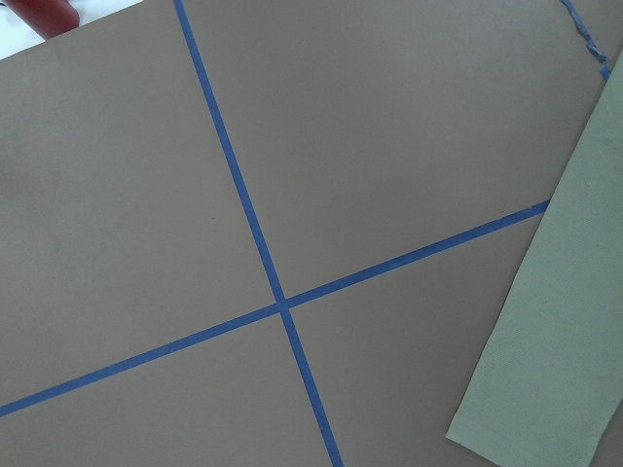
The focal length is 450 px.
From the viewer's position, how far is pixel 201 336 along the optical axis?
46.2cm

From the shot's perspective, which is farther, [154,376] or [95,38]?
[95,38]

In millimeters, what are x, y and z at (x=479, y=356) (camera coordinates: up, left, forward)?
(-115, -160, 432)

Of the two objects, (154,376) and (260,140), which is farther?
(260,140)

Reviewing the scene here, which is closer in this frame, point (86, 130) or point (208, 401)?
point (208, 401)

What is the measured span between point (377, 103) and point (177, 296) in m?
0.295

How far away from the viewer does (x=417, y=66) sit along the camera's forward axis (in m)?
0.493

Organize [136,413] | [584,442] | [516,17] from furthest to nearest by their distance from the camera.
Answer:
1. [516,17]
2. [136,413]
3. [584,442]

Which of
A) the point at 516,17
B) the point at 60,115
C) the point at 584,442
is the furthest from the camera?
the point at 60,115

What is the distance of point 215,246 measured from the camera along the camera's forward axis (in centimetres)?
47.8

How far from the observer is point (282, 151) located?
49.0 cm

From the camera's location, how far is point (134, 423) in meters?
0.453

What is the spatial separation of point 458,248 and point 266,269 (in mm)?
196

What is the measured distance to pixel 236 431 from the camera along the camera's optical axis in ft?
1.449

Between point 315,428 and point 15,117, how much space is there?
490mm

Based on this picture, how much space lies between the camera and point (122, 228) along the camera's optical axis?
0.492m

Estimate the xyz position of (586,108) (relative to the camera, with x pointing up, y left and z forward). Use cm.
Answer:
(13.2, -28.3, 46.6)

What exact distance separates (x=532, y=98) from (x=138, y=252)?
447mm

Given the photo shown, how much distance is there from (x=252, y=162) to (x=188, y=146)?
7.6 centimetres

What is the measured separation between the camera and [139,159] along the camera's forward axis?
50.5 centimetres

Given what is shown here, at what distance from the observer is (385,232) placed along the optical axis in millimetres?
463

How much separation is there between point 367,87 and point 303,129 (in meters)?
0.084

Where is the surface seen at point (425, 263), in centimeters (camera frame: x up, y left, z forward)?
(-2.7, -11.4, 45.3)
